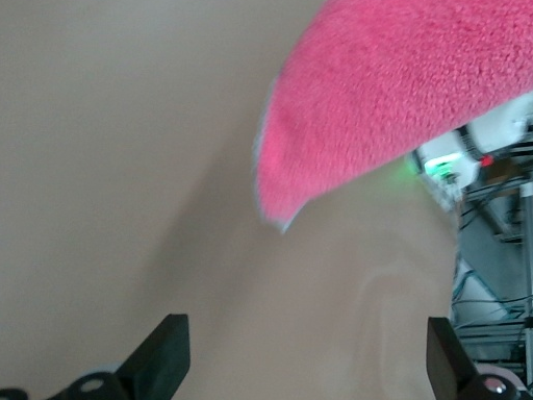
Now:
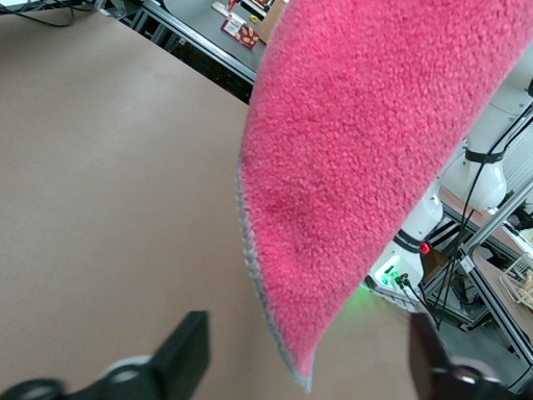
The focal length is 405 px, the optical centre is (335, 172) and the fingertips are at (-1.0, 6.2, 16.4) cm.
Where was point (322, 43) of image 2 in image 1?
[367, 9]
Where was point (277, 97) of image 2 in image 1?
[316, 39]
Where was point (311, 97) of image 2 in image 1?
[337, 53]
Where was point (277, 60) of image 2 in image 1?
[330, 6]
